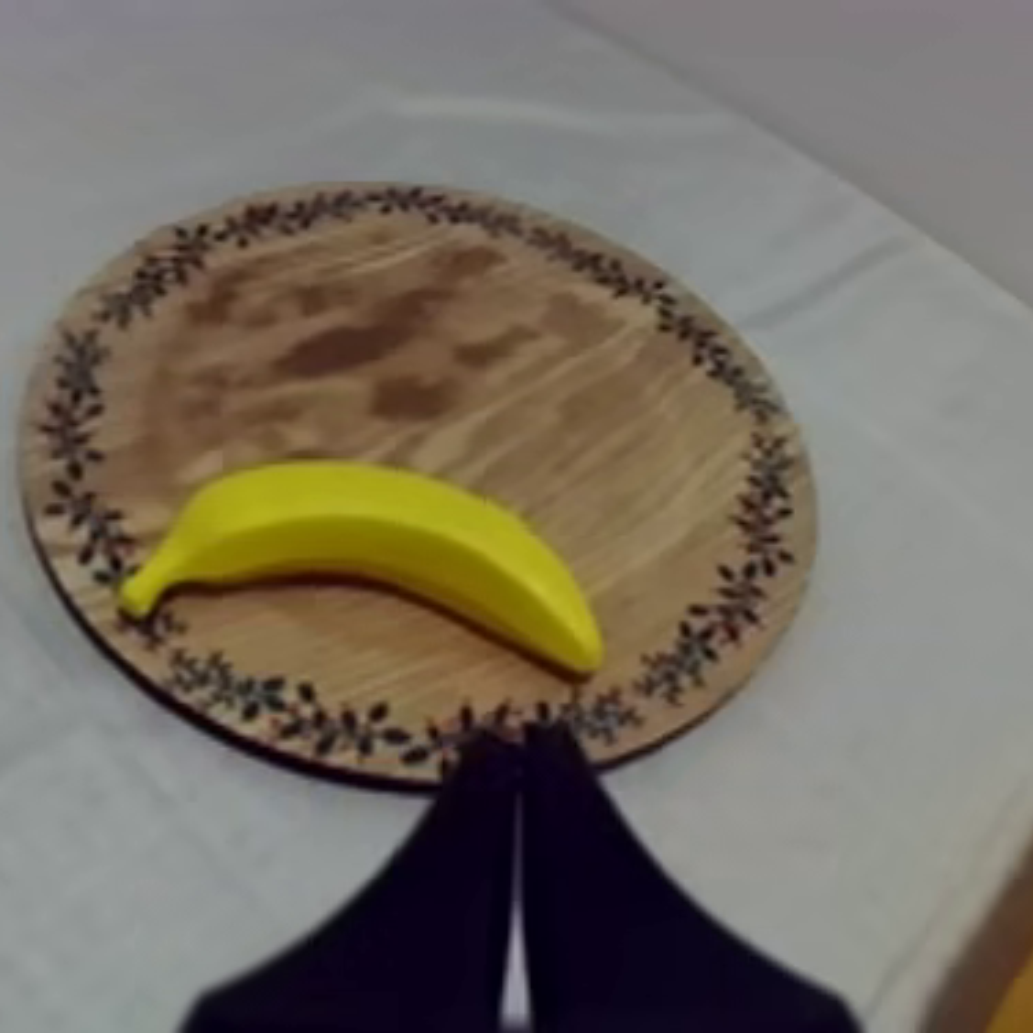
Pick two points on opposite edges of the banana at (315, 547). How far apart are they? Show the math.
True span ≈ 12.7 cm
Edges: (171, 530), (575, 580)
Apparent span = sqrt((575 - 171)^2 + (580 - 530)^2) = 407 px
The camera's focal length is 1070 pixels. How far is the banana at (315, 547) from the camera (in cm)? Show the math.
Distance = focal length * true span / apparent span = 1070 * 12.7 / 407 = 33.4 cm
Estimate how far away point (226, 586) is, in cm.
32.7
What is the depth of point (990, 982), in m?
0.310
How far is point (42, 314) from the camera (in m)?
0.387
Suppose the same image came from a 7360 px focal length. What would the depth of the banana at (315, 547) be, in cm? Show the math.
Distance = focal length * true span / apparent span = 7360 * 12.7 / 407 = 229.7 cm
